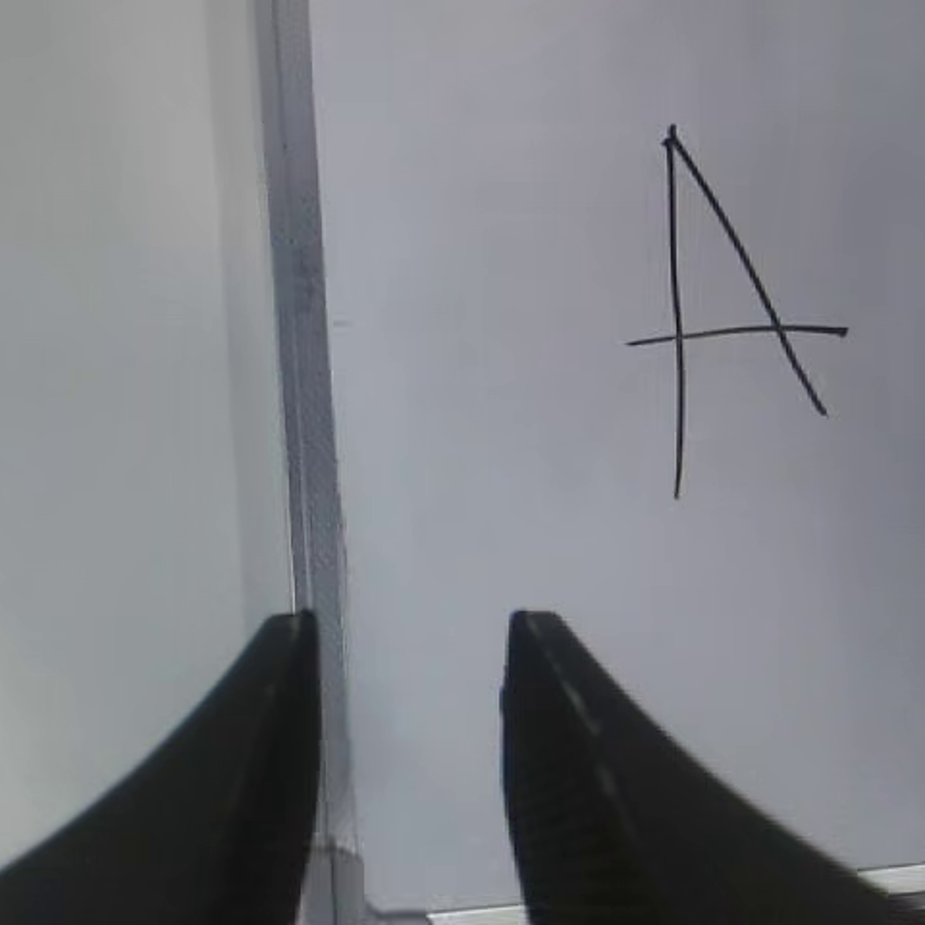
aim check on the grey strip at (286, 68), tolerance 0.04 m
No
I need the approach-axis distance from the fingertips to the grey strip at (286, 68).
0.248 m
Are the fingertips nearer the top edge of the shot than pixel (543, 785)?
Yes
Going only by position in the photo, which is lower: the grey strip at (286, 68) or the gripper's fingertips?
The gripper's fingertips
